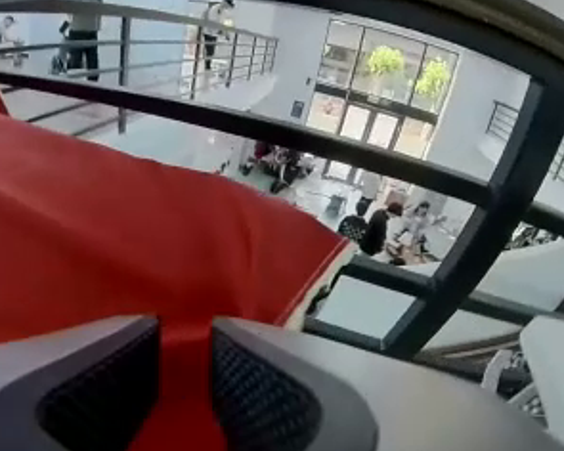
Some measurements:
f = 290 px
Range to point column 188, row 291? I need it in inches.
Around 6.4 in.
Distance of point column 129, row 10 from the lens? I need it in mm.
Around 1338 mm.
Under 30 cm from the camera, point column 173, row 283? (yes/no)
Yes.
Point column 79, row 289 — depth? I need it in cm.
Around 13.4 cm.
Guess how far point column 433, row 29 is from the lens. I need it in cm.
Around 28.9 cm.
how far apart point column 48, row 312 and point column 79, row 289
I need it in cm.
Around 2.2 cm.
